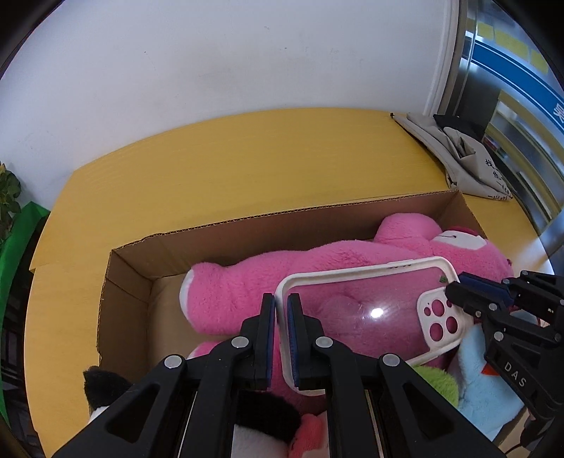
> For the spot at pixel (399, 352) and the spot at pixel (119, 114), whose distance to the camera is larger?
The spot at pixel (119, 114)
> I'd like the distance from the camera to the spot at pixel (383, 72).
45.6 cm
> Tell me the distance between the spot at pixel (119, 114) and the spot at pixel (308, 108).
55.9 cm
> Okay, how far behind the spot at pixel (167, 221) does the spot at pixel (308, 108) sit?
23.5 cm
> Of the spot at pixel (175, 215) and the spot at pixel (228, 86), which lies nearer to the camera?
The spot at pixel (175, 215)
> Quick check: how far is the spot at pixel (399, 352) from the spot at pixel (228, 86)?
62.9 cm
